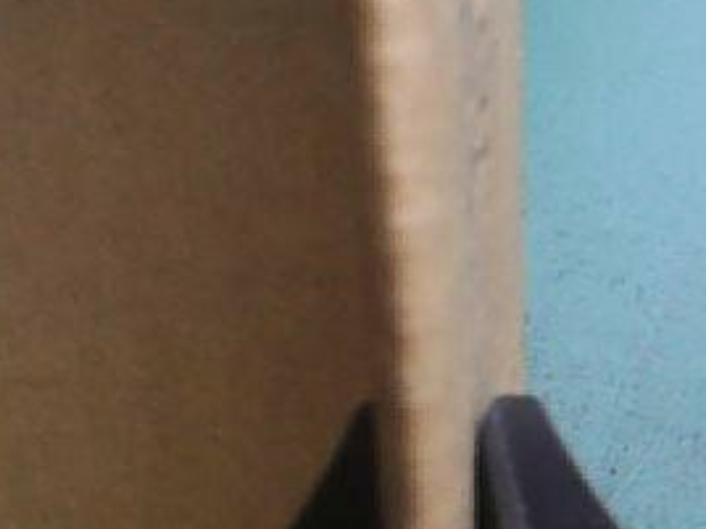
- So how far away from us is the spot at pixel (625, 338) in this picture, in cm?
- 50.2 cm
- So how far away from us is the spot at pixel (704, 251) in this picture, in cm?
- 51.4 cm
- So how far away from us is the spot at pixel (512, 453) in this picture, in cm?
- 10.7 cm
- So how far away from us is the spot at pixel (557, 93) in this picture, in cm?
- 54.7 cm
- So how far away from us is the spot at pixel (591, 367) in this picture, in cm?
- 49.8 cm
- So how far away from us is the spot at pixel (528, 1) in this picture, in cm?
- 56.7 cm
